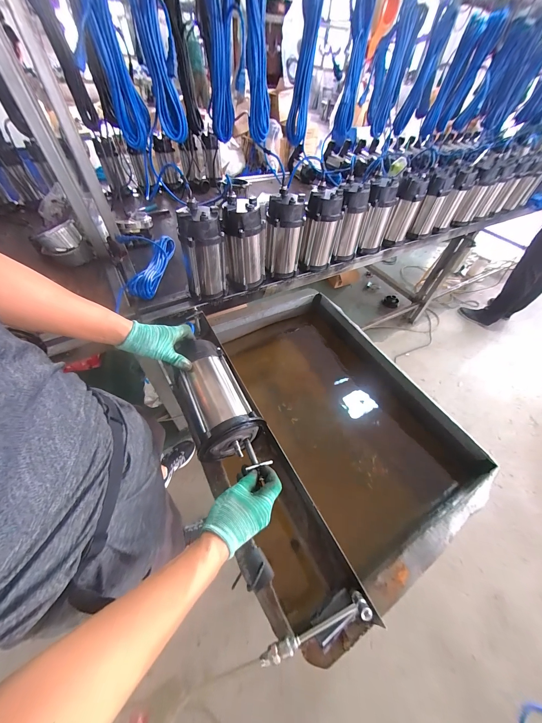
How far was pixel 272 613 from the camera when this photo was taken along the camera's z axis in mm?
395

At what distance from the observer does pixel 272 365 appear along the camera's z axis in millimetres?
913

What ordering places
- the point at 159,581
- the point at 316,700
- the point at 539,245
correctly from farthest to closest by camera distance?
the point at 539,245
the point at 316,700
the point at 159,581

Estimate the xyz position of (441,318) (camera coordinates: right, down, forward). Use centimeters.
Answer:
(132.1, -33.6, 190.5)

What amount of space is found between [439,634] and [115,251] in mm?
1829

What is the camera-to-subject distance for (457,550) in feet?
3.33

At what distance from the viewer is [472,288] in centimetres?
210.9

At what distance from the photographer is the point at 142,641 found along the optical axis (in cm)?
25.6

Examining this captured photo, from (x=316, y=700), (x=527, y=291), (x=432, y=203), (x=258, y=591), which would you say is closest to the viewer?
(x=258, y=591)

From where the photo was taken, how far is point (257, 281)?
0.88 metres

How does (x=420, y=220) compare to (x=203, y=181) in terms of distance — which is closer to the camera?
(x=420, y=220)

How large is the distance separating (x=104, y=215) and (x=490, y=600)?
2.01m

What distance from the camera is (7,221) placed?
40.80 inches

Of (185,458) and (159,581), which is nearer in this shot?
(159,581)

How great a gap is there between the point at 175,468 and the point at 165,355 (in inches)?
35.05

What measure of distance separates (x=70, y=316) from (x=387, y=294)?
86.02 inches

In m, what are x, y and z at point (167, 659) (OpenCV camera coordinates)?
(-0.356, 1.027, 0.849)

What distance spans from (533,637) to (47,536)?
157.2cm

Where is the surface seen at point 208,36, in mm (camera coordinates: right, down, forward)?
(-180, -938, 710)

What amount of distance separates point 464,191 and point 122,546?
5.152 feet

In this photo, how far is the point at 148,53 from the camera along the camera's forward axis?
1.946 ft

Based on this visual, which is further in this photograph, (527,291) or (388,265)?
(388,265)

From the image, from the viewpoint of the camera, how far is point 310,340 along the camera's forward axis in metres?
0.92
